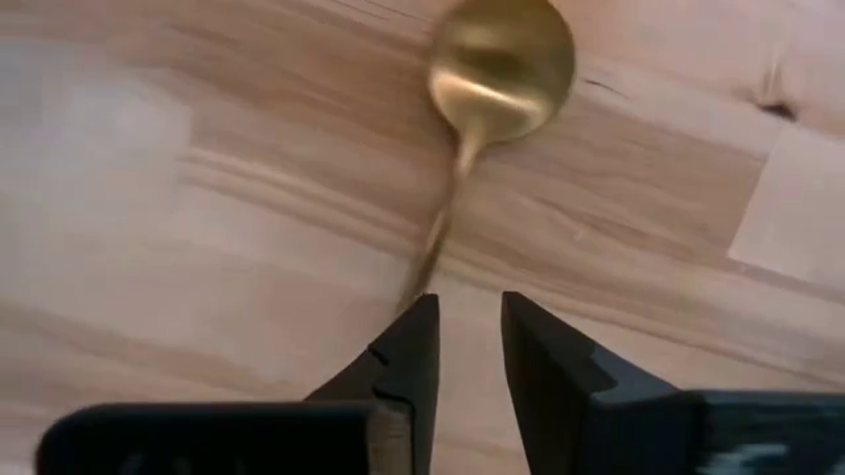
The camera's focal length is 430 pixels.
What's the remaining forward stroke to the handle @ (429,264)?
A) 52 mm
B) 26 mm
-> B) 26 mm
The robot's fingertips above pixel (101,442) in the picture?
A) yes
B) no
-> A) yes
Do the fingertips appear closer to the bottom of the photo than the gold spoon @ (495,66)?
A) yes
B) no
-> A) yes
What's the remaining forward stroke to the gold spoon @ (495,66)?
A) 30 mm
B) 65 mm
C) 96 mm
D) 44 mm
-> A) 30 mm
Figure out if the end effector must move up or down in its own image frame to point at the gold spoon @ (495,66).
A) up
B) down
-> A) up
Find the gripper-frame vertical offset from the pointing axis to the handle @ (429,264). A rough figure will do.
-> 1 mm up
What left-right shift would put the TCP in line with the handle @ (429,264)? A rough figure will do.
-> 11 mm left
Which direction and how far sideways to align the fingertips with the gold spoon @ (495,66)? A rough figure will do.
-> 7 mm right
